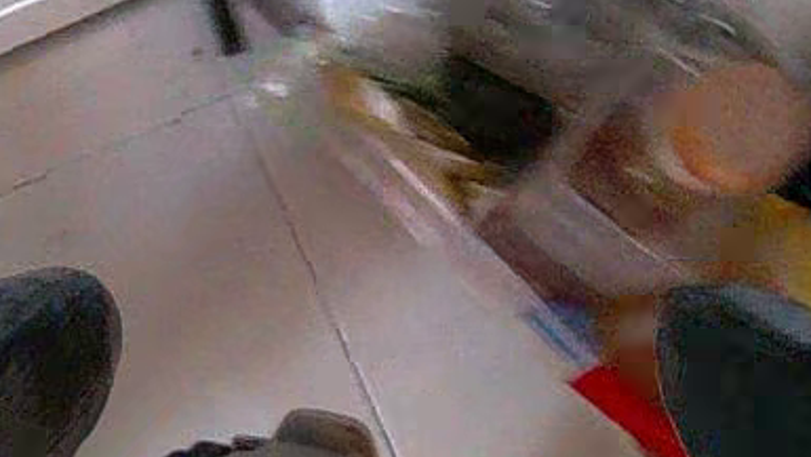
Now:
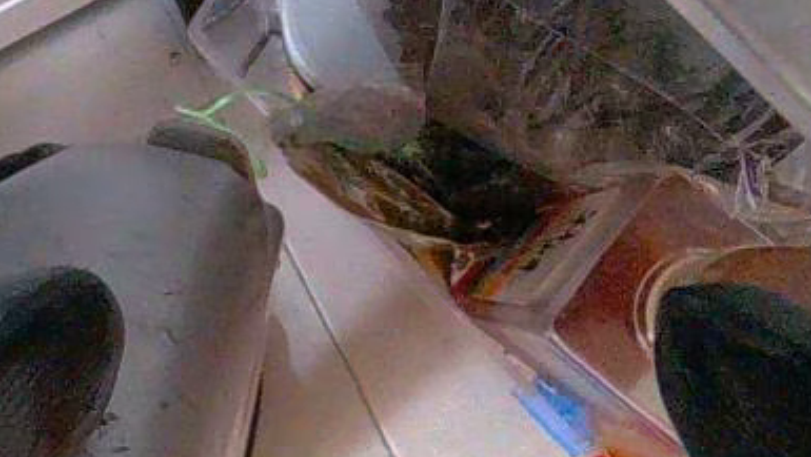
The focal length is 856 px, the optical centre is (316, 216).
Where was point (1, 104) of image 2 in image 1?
[36, 90]
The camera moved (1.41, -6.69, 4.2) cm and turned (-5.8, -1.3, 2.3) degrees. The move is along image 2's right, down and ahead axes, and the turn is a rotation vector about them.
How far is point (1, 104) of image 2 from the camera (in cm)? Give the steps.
In image 1: (36, 90)
Lens distortion: small
Without the rotation = (36, 90) rotated by (5.8, 1.3, -2.3) degrees = (45, 12)
Disparity in y = 12 - 104 = -92 px
Pixels from centre = 12 - 216 = -204 px
Depth = (focal length × move down - pixels from centre × move ahead) / disparity = (856 × (-6.69) - (-204) × 4.2) / (-92) = (-5726.64 - (-856.8)) / (-92) = -4869.84 / (-92) = 52.9 cm
